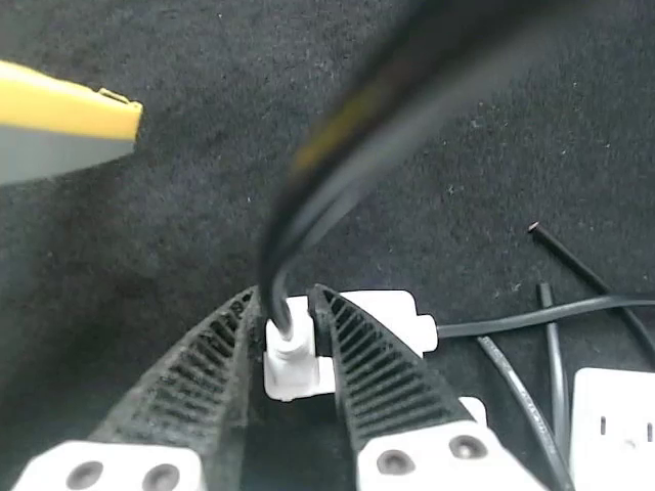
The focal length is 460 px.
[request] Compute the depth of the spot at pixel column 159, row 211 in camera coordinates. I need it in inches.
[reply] 6.4 inches
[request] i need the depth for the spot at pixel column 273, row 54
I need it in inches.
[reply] 7.3 inches
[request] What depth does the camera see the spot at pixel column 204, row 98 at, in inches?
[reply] 6.9 inches
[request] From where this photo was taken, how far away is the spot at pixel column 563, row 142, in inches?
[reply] 7.5 inches
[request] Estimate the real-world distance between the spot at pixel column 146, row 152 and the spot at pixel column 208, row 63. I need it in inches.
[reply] 1.7 inches
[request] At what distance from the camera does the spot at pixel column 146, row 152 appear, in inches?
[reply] 6.6 inches
